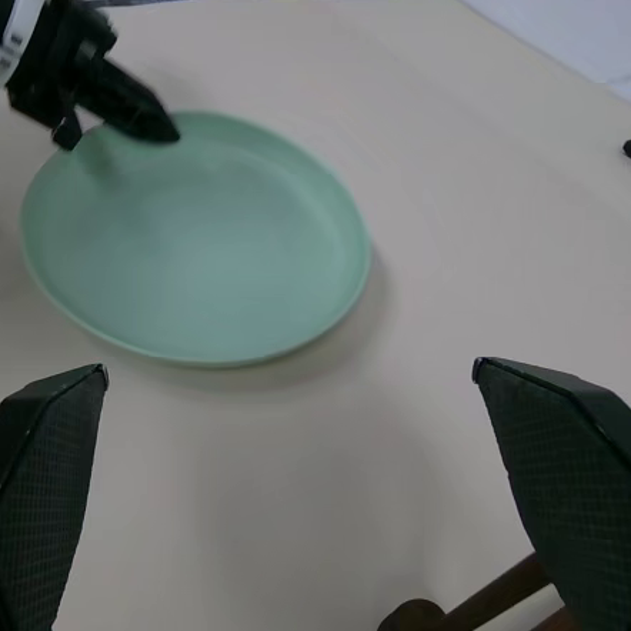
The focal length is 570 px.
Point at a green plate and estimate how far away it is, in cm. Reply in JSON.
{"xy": [209, 249], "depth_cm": 33.8}
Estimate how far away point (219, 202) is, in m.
0.365
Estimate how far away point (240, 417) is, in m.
0.265
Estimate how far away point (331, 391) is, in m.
0.281
